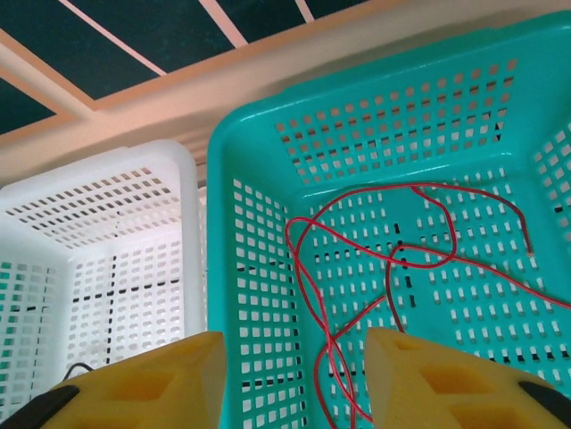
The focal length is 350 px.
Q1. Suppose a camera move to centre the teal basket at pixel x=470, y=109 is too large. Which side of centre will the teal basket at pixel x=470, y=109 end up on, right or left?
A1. Left.

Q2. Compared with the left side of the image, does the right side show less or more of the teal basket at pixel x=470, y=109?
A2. More.

